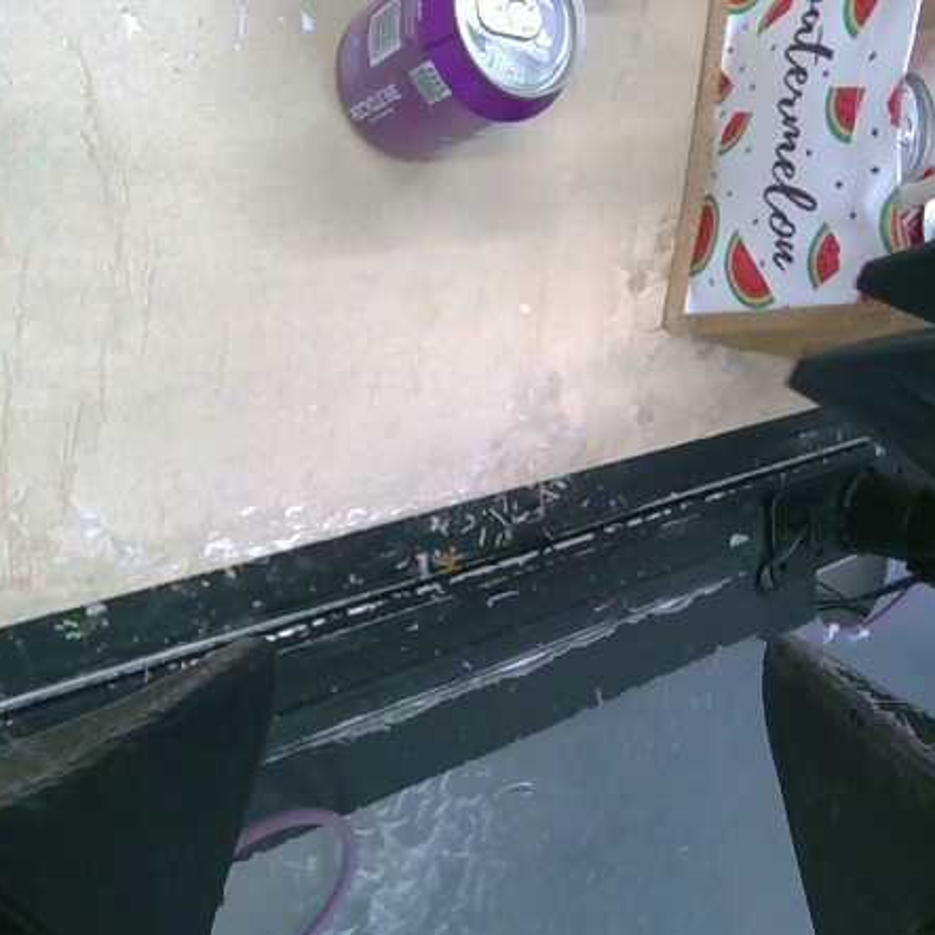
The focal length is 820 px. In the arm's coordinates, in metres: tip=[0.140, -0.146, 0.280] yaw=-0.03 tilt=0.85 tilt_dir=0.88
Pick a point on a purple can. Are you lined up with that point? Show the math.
Purple can: at (433, 72)
Spot straight below the gripper: (189, 469)
Offset right in the image ≈ 0.072 m
Offset up in the image ≈ 0.152 m
Image right, in the arm's axes = (cos(yaw), sin(yaw)) = (cos(-0.03), sin(-0.03)) = (1.000, -0.030)
Image up, in the arm's axes = (-sin(yaw), cos(yaw)) = (0.030, 1.000)
Move = offset right · image right + offset up · image up = 0.072 · (1.000, -0.030) + 0.152 · (0.030, 1.000) = (0.077, 0.150) m
Goal = tip + move = (0.140, -0.146) + (0.077, 0.150) = (0.217, 0.004) m
Distance to move = √(0.077² + 0.150²) = 0.169 m
Lined up (within 0.02 m)? 0.169 ≥ 0.02, so no
